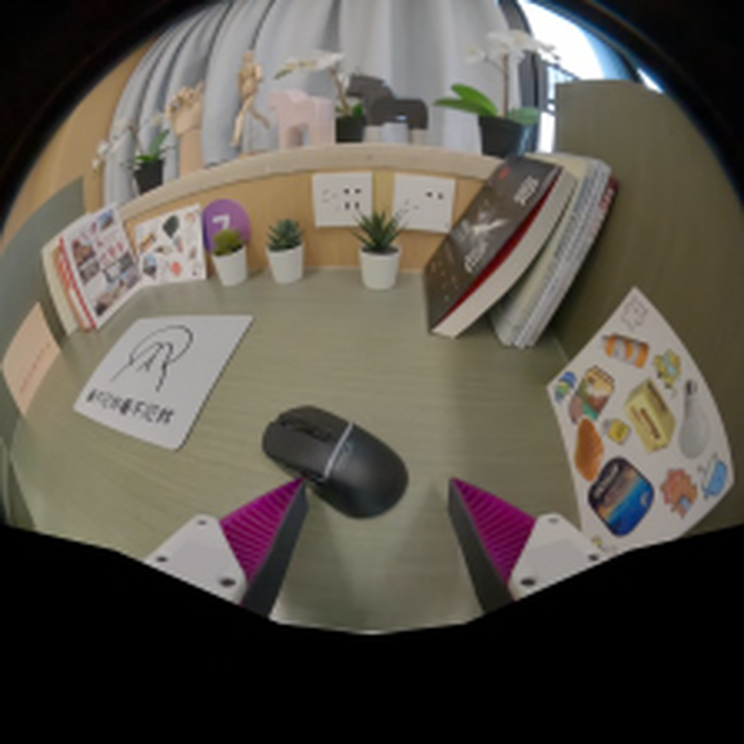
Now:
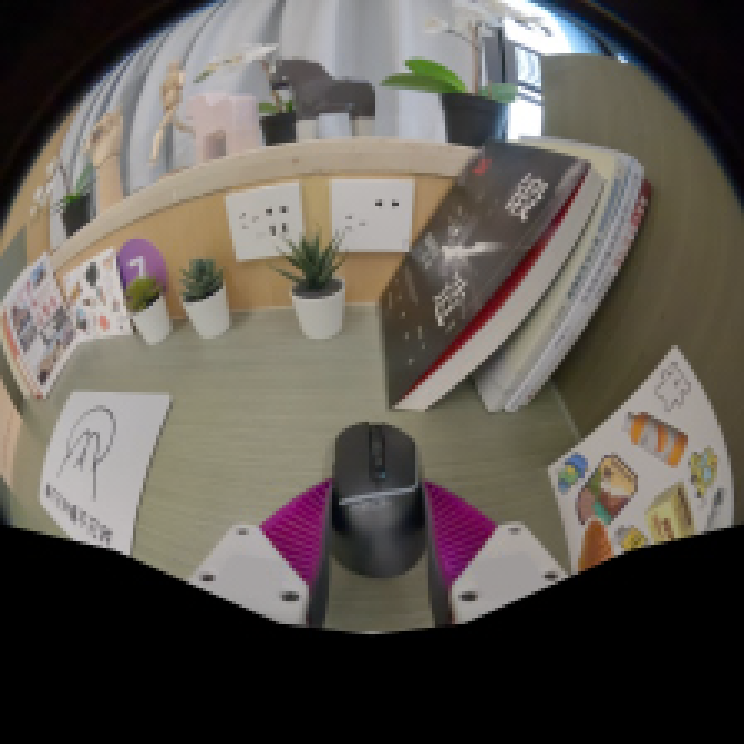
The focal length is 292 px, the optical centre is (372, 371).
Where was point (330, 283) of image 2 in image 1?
[389, 248]
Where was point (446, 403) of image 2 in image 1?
[470, 334]
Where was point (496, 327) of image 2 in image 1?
[505, 272]
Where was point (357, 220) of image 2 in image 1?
[412, 205]
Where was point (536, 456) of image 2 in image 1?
[538, 378]
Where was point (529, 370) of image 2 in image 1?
[531, 311]
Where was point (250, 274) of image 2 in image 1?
[324, 238]
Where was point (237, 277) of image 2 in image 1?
[312, 240]
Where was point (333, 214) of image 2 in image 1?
[395, 199]
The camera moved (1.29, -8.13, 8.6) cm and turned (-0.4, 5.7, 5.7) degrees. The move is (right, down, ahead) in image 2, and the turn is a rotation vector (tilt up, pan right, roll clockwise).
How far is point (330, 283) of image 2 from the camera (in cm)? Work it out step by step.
In image 1: (389, 248)
Lens distortion: too large to triangulate
Estimated depth ~ 29.7 cm
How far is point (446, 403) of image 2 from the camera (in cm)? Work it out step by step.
In image 1: (470, 334)
Lens distortion: small
Without the rotation = (470, 334) rotated by (0.4, -5.7, -5.7) degrees = (435, 325)
Parallax in y = 325 - 403 = -78 px
Pixels from centre = 325 - 371 = -46 px
Depth = (focal length * move down - pixels from centre * move ahead) / parallax = (292 * (-8.13) - (-46) * 8.6) / (-78) = (-2373.96 - (-395.6)) / (-78) = -1978.36 / (-78) = 25.4 cm
